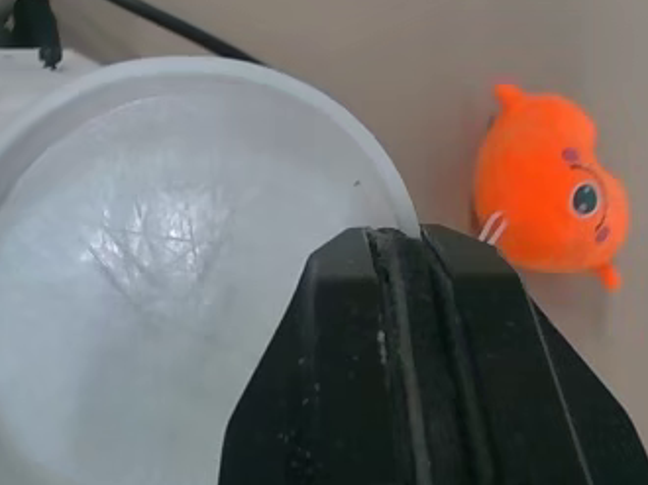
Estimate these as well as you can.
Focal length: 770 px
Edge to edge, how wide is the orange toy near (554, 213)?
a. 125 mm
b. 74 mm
b.
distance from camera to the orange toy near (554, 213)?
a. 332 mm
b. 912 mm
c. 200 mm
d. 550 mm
a.
